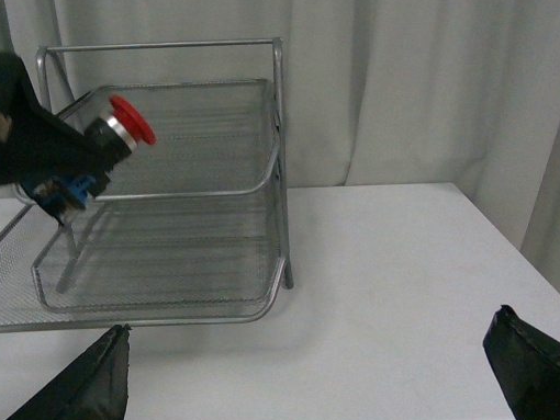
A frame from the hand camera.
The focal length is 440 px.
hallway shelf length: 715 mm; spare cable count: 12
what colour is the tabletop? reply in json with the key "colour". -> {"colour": "white"}
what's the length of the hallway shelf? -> 715 mm
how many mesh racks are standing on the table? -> there's one mesh rack on the table.
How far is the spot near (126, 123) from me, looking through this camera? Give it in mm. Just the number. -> 280
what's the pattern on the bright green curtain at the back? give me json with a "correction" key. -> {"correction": "the curtain at the back isn't bright green, it's a plain whitish colour with no obvious pattern"}
